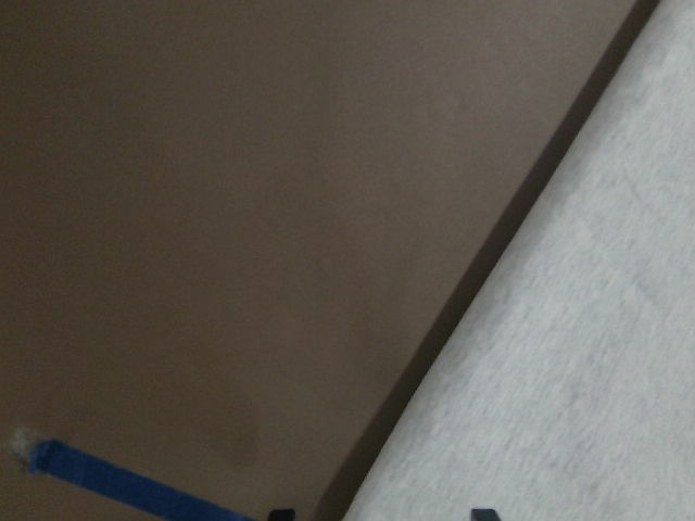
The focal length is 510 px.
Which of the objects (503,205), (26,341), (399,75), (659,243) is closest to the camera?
(26,341)

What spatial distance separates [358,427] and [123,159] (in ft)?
0.377

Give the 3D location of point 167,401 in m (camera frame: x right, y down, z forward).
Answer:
(-0.055, 0.042, 0.154)

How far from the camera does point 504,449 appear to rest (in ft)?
0.642

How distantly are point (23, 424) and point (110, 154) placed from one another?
0.080 metres

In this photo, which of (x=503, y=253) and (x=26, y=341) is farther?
(x=503, y=253)

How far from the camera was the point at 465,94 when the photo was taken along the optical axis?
175 mm

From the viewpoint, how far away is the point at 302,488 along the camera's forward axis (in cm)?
17.2

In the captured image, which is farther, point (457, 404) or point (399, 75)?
point (457, 404)

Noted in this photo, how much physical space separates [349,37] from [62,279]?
4.37 inches

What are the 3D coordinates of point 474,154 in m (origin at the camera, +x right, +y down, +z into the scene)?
(0.045, -0.039, 0.179)

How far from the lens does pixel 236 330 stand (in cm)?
15.8

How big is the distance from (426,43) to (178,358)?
129 mm

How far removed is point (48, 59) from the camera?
13.2cm

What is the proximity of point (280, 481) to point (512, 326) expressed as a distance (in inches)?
3.95

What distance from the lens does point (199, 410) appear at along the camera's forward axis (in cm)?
15.7

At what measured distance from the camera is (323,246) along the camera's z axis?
16.4 centimetres

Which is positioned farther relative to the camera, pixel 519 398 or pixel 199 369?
pixel 519 398

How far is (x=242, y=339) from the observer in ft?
0.522

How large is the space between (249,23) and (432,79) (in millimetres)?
62

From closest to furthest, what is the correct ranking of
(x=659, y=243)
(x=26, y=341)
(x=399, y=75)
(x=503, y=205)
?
(x=26, y=341) → (x=399, y=75) → (x=503, y=205) → (x=659, y=243)

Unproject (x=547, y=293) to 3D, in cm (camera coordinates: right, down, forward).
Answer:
(7.7, 1.2, 19.6)

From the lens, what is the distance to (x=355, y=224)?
16.7 cm
